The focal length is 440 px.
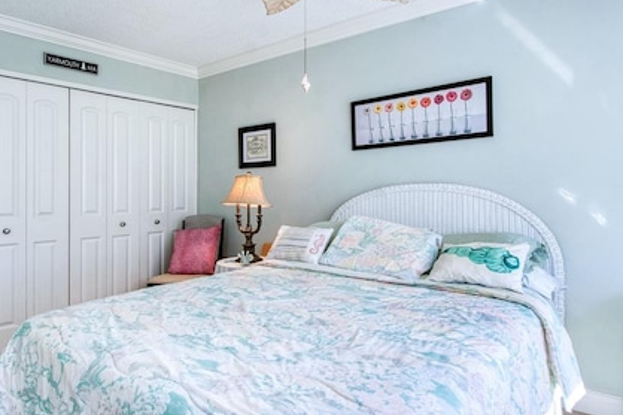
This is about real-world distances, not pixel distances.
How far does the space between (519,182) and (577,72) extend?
67cm

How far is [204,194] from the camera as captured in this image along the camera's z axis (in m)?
4.42

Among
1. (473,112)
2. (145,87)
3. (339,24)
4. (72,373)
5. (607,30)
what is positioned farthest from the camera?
(145,87)

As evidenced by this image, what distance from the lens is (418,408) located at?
111cm

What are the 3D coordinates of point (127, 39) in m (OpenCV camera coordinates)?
(-1.55, -1.41, 3.47)

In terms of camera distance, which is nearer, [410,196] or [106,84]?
[410,196]

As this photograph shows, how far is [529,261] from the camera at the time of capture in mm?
2363

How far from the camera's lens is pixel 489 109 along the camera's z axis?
2.68 m

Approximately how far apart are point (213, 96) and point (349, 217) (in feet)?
6.66

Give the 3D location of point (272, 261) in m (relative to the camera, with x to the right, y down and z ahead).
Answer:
(-0.27, 0.35, 2.93)

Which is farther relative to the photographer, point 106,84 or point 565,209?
point 106,84

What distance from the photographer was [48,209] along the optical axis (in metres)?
3.35

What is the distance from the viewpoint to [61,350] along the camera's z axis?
1.49m

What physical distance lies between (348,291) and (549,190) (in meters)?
1.30

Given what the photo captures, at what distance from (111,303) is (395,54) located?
2.41 metres

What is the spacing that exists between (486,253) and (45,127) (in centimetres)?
327

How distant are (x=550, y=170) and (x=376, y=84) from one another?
129cm

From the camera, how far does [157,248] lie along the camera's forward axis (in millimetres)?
4169

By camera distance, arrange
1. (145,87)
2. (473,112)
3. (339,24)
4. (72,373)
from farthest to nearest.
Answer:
1. (145,87)
2. (339,24)
3. (473,112)
4. (72,373)

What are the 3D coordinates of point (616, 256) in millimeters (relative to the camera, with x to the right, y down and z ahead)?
(1567, 239, 2369)

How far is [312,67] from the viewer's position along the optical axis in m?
3.50

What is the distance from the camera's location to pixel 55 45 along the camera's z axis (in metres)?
3.31

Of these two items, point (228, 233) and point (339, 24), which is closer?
point (339, 24)
